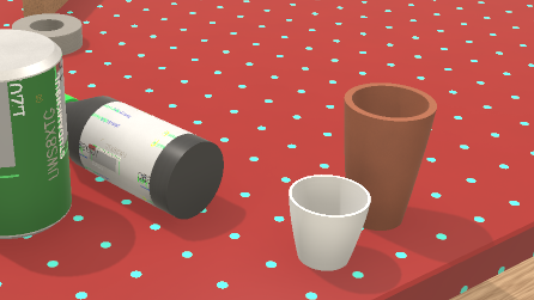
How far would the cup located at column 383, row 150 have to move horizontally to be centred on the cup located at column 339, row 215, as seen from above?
5.9 cm
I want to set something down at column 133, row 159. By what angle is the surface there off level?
63 deg
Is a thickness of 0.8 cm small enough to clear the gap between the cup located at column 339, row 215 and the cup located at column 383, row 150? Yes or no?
yes
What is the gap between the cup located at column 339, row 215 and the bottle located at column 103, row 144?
6.0 cm
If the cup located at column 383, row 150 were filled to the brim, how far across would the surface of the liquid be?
4.5 cm
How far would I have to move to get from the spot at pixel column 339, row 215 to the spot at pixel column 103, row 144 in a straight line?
16.3 cm
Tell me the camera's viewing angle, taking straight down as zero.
62 deg
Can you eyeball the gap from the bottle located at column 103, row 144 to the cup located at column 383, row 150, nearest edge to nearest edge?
7.6 cm
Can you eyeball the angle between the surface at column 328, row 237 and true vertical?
10 deg
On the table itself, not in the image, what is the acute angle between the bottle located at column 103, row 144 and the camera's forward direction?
53 deg
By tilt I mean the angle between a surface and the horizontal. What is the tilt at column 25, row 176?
90 deg
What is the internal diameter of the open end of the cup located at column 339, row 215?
4.3 cm
